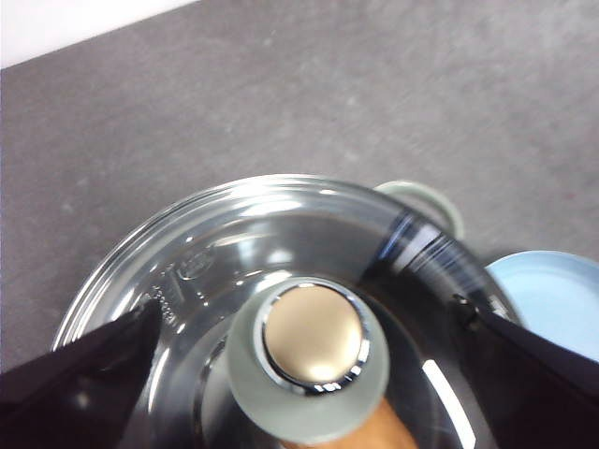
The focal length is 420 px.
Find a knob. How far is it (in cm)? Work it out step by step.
Pixel: (314, 359)
Endpoints: (277, 301), (350, 368)
Span in pixels = √((350 − 277)² + (368 − 301)²) = 99 px
True span ≈ 3.9 cm
Depth = focal length × true span ÷ span in pixels = 420 × 3.9 ÷ 99 = 16.5 cm
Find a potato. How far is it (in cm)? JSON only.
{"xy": [374, 435], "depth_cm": 23.8}
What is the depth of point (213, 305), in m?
0.297
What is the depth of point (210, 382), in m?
0.304
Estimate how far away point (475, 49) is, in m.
0.598
